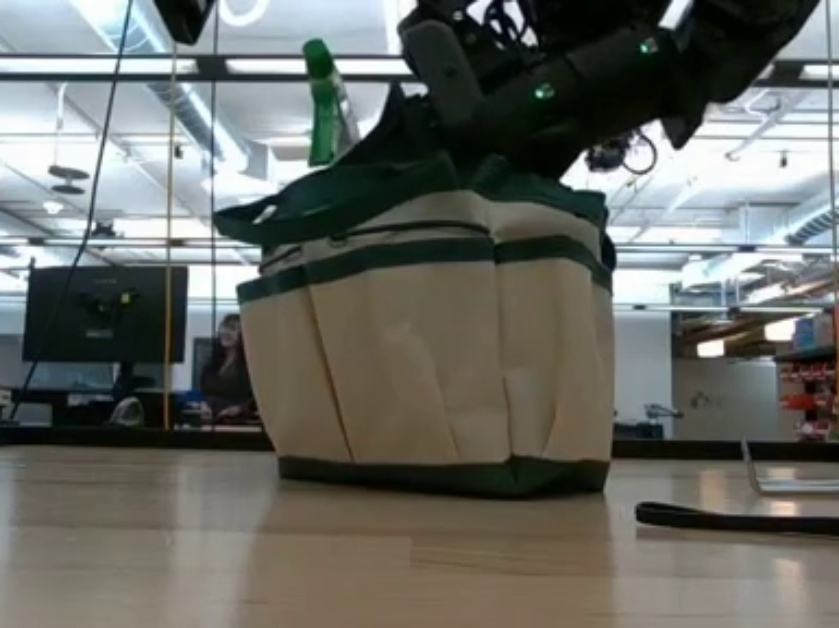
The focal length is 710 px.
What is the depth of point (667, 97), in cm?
38.0
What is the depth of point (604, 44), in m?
0.373
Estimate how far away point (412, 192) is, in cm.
36.3
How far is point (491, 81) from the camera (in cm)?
38.2
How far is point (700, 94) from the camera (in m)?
0.378
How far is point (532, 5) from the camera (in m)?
0.396
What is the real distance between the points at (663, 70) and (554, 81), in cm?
5.7
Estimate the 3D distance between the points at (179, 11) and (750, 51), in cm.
33.2
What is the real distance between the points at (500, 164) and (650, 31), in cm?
10.4
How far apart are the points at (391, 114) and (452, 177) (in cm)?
7.7
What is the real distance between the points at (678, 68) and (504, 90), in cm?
9.1
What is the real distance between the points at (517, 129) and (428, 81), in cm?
8.0
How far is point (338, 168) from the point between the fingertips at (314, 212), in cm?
4.0
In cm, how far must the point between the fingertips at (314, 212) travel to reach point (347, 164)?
4.4
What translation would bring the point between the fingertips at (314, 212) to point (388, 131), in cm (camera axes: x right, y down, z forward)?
4.3, -3.4, -4.1
